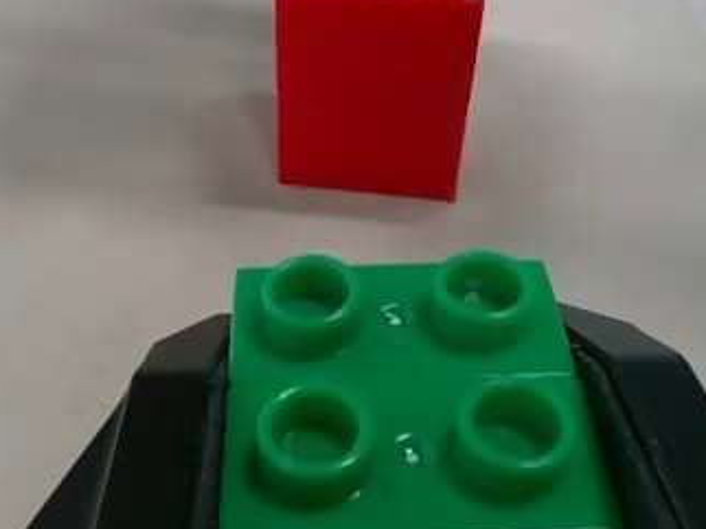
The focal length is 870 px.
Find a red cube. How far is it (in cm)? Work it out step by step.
Position in the image: (380, 47)
Endpoints: (275, 31), (476, 49)
Size in the image = √((476 − 275)² + (49 − 31)²) = 202 px
True size ≈ 3.1 cm
Depth = focal length × true size ÷ size in the image = 870 × 3.1 ÷ 202 = 13.4 cm
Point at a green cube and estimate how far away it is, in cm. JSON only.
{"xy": [413, 448], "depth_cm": 7.2}
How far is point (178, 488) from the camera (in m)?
0.067
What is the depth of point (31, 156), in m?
0.155
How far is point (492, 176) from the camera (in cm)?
15.5
